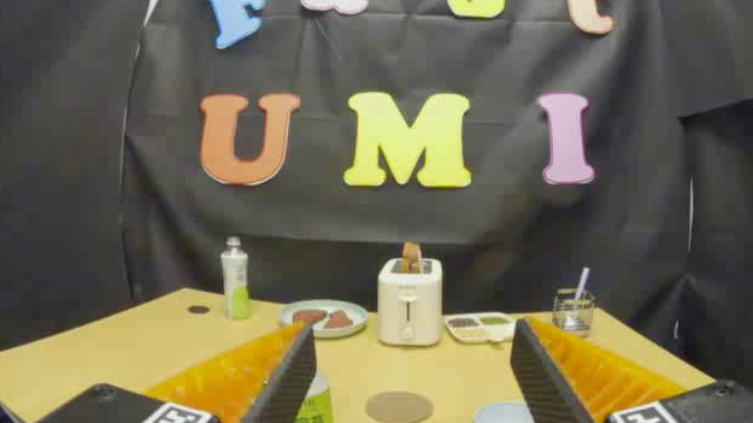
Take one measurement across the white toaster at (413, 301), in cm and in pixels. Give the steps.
True size ≈ 12.3 cm
Edge pixels: (378, 300), (442, 302)
Size in the image = √((442 − 378)² + (302 − 300)²) = 64 px
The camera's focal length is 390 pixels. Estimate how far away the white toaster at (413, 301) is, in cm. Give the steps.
Depth = focal length × true size ÷ size in the image = 390 × 12.3 ÷ 64 = 75.0 cm
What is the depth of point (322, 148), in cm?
105.2
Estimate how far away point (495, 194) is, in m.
1.03
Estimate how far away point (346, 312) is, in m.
0.85
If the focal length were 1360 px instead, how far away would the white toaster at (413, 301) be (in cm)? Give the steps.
Depth = focal length × true size ÷ size in the image = 1360 × 12.3 ÷ 64 = 261.4 cm
